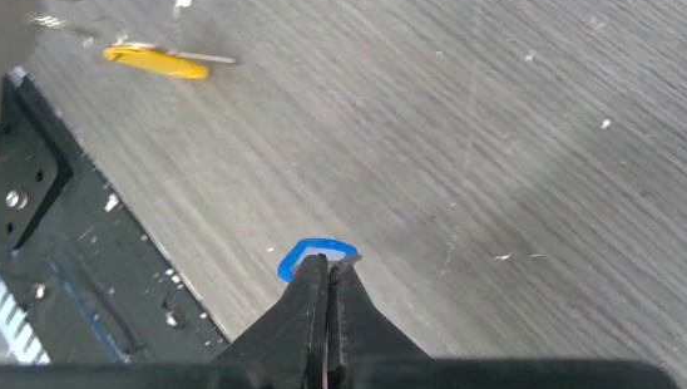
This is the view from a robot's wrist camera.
Tell me the distance from the viewpoint to point <181, 269>. I need it in inches. Number only.
=> 10.3
Depth estimate for point <393, 127>, please. I need it in inches. Number only.
=> 8.5
Which of point <60, 63> and point <236, 23> is at the front, depth-wise?
=> point <236, 23>
Ranking point <529, 254> and point <188, 298> by distance from the camera, which comes out farther?
=> point <188, 298>
I need to know if point <9, 176> is closer than 5.9 inches to the camera.
=> No
